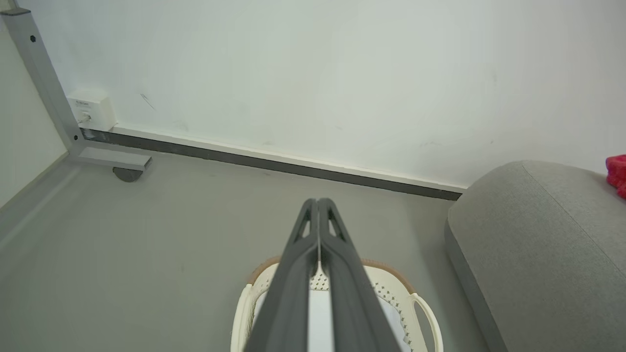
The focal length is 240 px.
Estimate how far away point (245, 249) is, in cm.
57.5
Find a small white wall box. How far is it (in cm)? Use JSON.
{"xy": [90, 107], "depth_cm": 60.7}
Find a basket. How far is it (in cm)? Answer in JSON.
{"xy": [411, 314], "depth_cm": 41.5}
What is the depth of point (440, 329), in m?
0.529
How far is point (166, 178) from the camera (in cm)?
67.8
